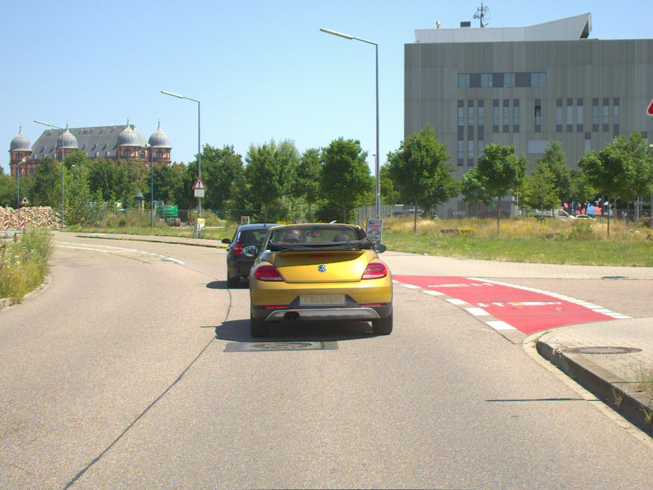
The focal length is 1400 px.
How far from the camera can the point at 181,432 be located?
32.0ft

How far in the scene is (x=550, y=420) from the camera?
10.2 metres

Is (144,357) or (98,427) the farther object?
(144,357)

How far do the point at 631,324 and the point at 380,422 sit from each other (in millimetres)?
8364

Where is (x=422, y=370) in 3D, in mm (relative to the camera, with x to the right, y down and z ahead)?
(918, 1195, 13406)

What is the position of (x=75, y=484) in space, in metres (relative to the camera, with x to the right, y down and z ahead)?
(-1.40, 1.33, 7.84)

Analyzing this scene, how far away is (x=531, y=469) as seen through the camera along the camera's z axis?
27.2 feet

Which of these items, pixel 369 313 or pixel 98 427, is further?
pixel 369 313

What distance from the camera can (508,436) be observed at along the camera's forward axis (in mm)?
9407

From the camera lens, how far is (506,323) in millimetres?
18629

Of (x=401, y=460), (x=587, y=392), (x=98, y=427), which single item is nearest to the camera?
(x=401, y=460)

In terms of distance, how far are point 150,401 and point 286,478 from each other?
3580mm

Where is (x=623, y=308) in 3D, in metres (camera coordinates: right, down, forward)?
(4.65, 0.98, 21.81)

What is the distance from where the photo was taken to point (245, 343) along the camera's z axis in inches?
653

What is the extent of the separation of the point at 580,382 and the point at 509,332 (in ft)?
16.1

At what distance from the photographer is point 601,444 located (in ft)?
30.0

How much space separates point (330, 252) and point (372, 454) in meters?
7.99

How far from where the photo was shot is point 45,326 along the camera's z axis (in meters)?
19.9

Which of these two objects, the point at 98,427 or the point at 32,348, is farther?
the point at 32,348

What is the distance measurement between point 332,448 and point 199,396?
295cm

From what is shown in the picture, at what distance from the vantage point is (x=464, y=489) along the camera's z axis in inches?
305

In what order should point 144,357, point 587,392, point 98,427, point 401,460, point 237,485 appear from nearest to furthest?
point 237,485
point 401,460
point 98,427
point 587,392
point 144,357

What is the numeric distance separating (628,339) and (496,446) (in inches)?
255
